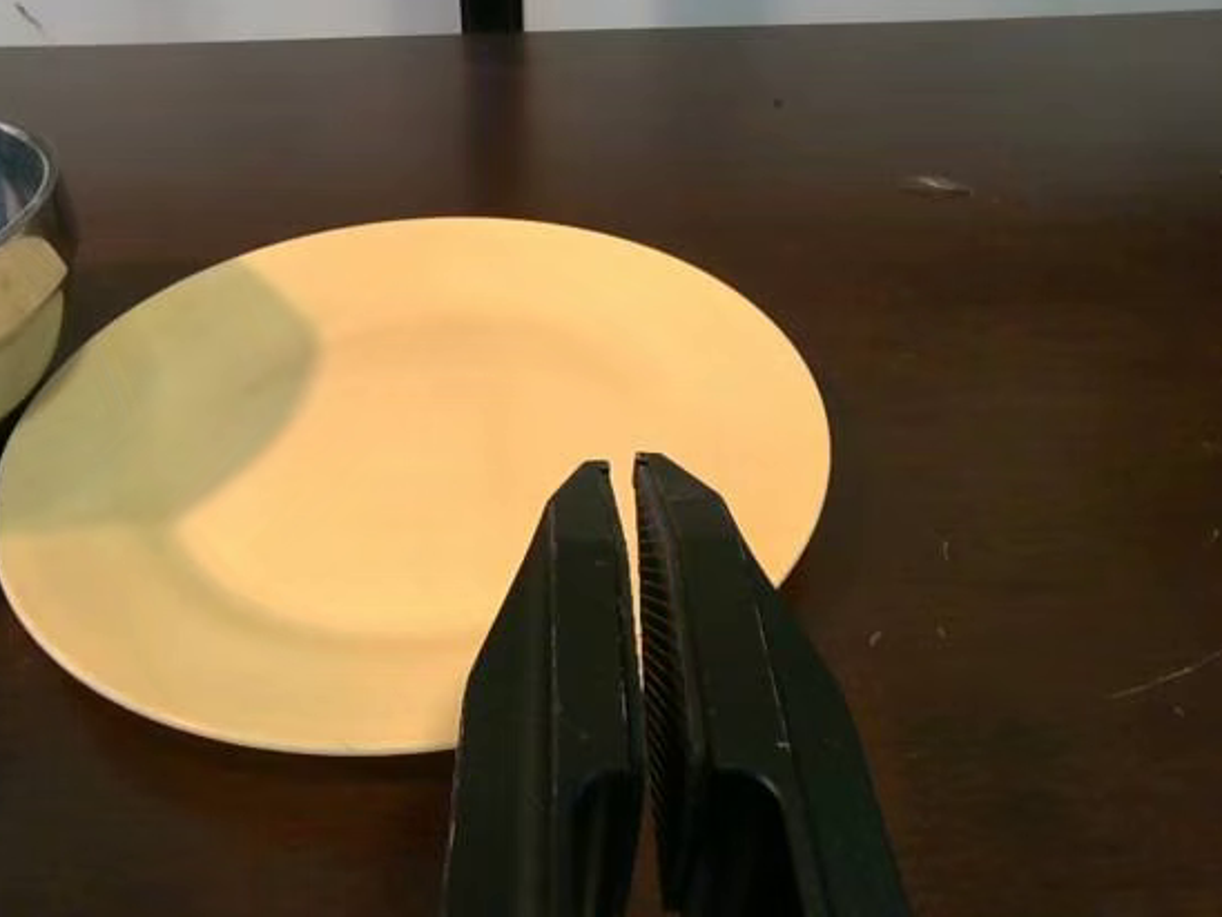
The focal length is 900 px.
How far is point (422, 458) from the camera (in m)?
0.25
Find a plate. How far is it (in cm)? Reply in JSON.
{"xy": [268, 503], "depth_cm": 23.7}
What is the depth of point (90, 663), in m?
0.18
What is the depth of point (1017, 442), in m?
0.25
